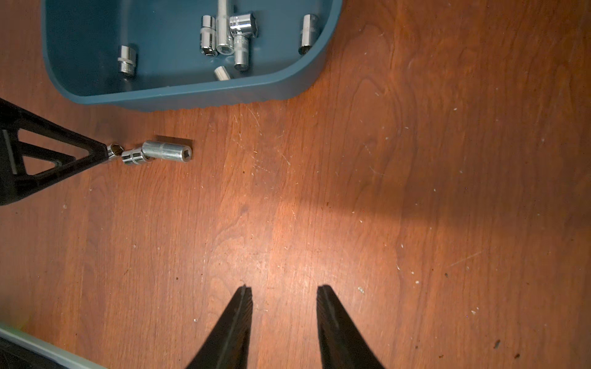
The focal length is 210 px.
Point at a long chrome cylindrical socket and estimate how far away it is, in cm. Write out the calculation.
Pixel: (158, 150)
Endpoints: (141, 147), (192, 154)
Apparent size = √((192 - 141)² + (154 - 147)²) = 51 px
True size ≈ 5.1 cm
Depth = focal length · true size / apparent size = 210 · 5.1 / 51 = 21.0 cm
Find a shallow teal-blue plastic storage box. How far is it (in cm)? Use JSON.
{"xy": [85, 27], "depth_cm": 19.9}
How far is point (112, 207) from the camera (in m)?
0.241
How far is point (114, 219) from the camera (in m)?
0.240
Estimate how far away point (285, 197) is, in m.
0.198
